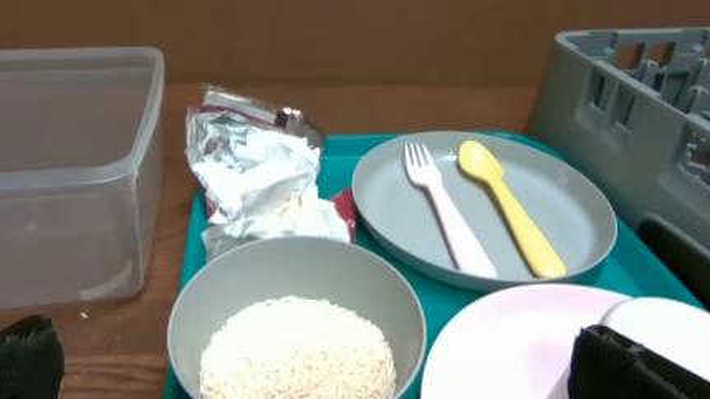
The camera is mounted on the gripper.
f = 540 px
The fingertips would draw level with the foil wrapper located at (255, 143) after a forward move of 28 cm.
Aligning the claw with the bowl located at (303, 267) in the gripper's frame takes 1 cm to the left and 12 cm down.
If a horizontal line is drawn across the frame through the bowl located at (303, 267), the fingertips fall below it.
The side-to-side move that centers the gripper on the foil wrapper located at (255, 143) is 5 cm to the left.
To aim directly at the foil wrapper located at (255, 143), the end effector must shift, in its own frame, down.
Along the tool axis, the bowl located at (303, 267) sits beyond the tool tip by 17 cm.
